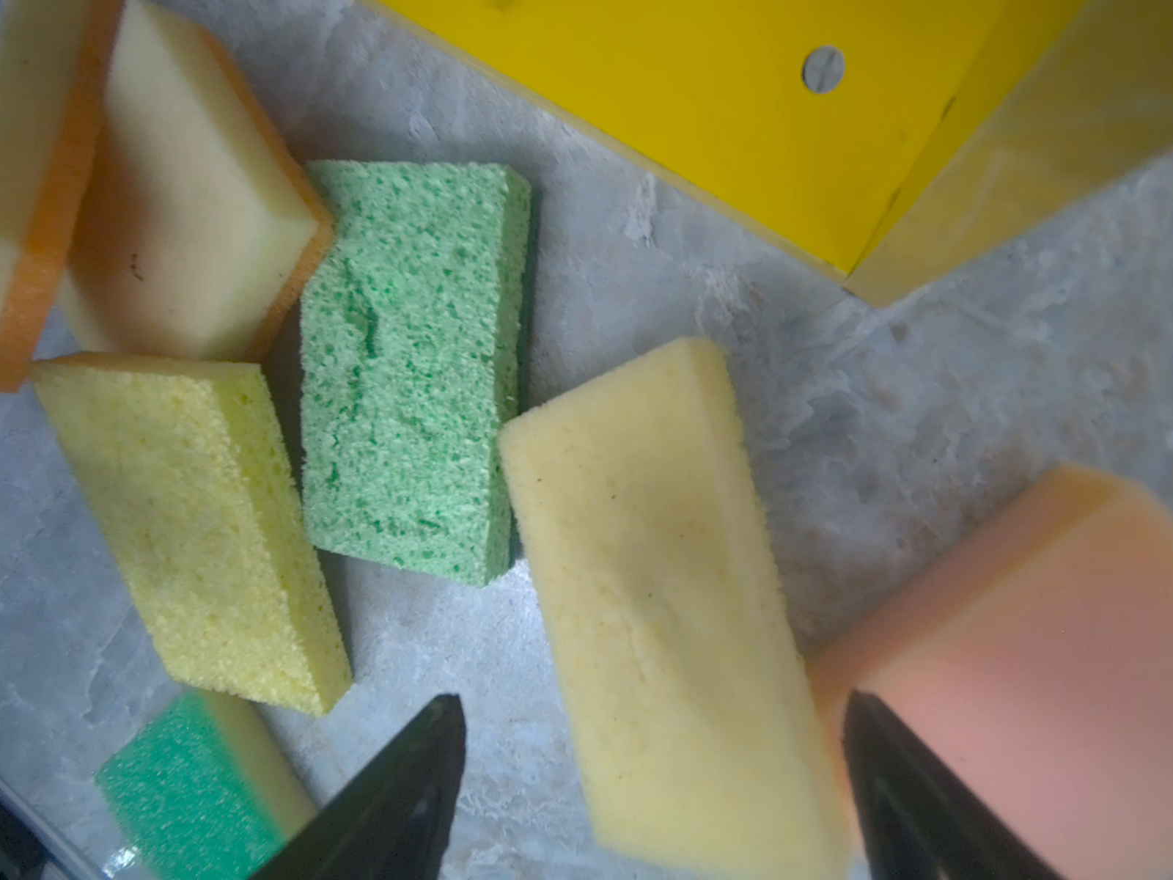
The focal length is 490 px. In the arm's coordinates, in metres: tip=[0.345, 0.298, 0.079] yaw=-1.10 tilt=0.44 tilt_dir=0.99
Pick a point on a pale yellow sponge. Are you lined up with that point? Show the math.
Pale yellow sponge: at (657, 579)
Spot straight below the gripper: (672, 652)
Gap right in the image ≈ -0.004 m
Gap up in the image ≈ 0.016 m
Image right, in the arm's axes = (cos(yaw), sin(yaw)) = (cos(-1.10), sin(-1.10)) = (0.454, -0.891)
Image up, in the arm's axes = (-sin(yaw), cos(yaw)) = (0.891, 0.454)
Move = gap right × image right + gap up × image up = -0.004 × (0.454, -0.891) + 0.016 × (0.891, 0.454) = (0.012, 0.011) m
Goal = tip + move = (0.345, 0.298) + (0.012, 0.011) = (0.357, 0.309) m
Length of the move = √(0.012² + 0.011²) = 0.016 m
Lined up (within 0.02 m)? 0.016 < 0.02, so yes
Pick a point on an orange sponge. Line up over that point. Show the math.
Orange sponge: at (1091, 647)
Spot straight below the gripper: (672, 652)
Gap right in the image ≈ 0.090 m
Gap up in the image ≈ 0.007 m
Image right, in the arm's axes = (cos(yaw), sin(yaw)) = (cos(-1.10), sin(-1.10)) = (0.454, -0.891)
Image up, in the arm's axes = (-sin(yaw), cos(yaw)) = (0.891, 0.454)
Move = gap right × image right + gap up × image up = 0.090 × (0.454, -0.891) + 0.007 × (0.891, 0.454) = (0.047, -0.077) m
Goal = tip + move = (0.345, 0.298) + (0.047, -0.077) = (0.392, 0.221) m
Length of the move = √(0.047² + (-0.077)²) = 0.090 m
Lined up to begin with (within 0.02 m)? 0.090 ≥ 0.02, so no
